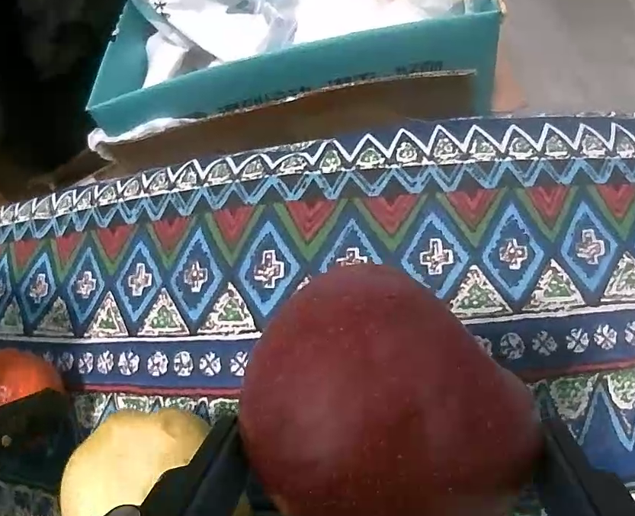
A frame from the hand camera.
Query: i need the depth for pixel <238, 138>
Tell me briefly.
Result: Maybe 395 mm.
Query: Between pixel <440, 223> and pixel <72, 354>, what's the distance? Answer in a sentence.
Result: My estimate is 193 mm.
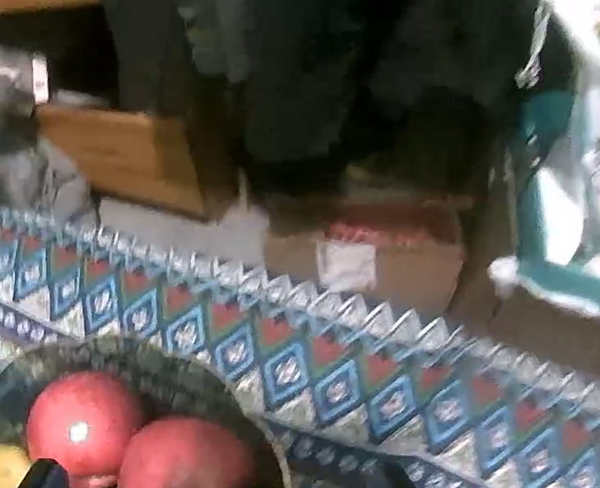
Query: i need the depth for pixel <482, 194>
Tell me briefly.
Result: Maybe 637 mm.
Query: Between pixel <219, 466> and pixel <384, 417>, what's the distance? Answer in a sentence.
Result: My estimate is 111 mm.
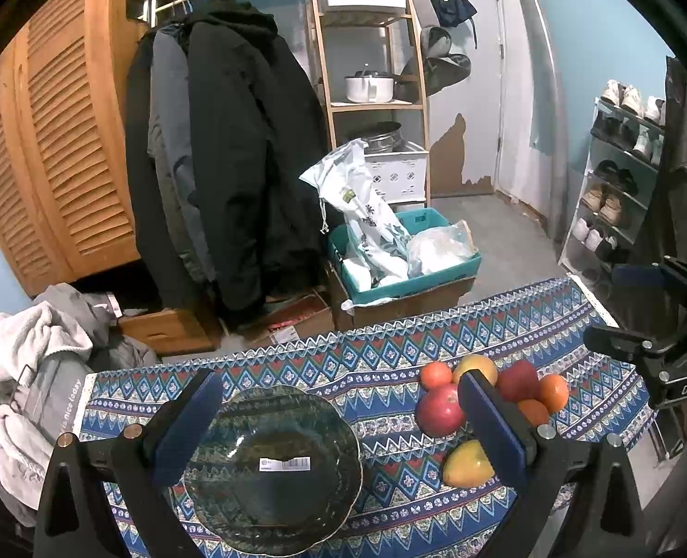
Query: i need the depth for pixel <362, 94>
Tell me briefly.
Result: Maybe 705 mm.
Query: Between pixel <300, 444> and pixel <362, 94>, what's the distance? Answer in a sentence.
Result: My estimate is 861 mm.
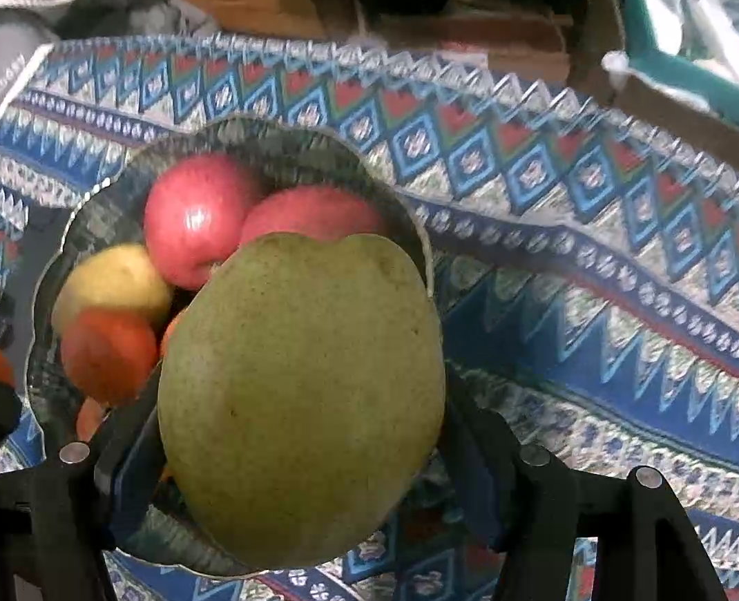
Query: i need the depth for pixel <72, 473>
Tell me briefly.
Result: Maybe 63 mm.
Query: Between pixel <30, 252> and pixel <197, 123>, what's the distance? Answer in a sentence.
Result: My estimate is 181 mm.
